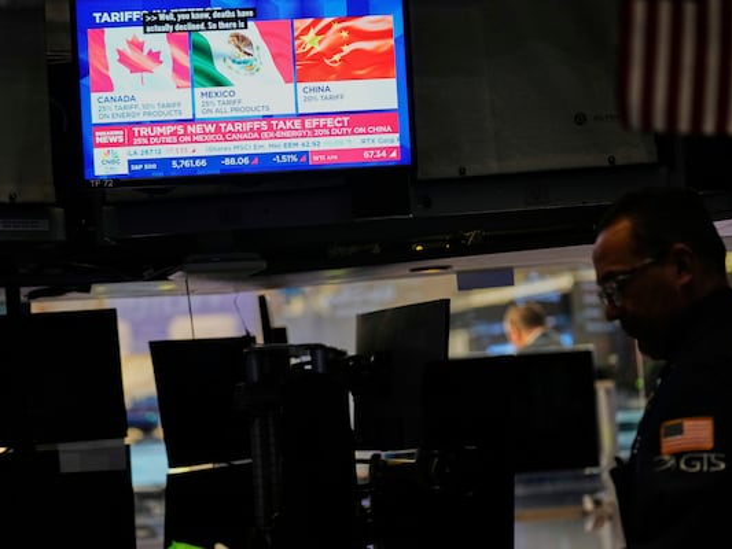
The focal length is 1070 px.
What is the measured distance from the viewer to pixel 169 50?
287 cm

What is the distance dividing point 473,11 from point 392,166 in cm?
48

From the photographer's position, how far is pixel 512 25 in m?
2.91

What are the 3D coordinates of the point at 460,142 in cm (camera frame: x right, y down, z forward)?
(26, -36, 291)

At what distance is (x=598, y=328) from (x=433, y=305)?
19.0ft

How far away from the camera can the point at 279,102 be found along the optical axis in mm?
2858

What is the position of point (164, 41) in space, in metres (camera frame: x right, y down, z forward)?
(-0.54, -0.62, 2.87)

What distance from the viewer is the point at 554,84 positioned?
291 centimetres

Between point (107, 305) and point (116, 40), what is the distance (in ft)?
4.27

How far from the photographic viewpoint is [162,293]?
3.70 m

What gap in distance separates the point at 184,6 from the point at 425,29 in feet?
2.13

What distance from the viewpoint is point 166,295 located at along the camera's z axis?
3.74 meters

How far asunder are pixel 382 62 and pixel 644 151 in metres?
0.75

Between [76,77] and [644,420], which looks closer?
[644,420]

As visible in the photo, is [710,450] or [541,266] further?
[541,266]

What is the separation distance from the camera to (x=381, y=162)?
2873 millimetres

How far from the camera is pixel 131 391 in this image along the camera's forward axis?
366 cm

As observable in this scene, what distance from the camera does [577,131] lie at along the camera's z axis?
292 cm

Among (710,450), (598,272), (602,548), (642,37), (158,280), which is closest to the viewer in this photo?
(642,37)

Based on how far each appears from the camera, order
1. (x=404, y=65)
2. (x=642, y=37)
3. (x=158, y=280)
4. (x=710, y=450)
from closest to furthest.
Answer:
(x=642, y=37) < (x=710, y=450) < (x=404, y=65) < (x=158, y=280)

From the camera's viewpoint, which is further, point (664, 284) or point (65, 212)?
point (65, 212)

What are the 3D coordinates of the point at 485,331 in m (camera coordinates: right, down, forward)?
(0.90, 0.43, 8.05)

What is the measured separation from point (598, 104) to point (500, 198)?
37cm
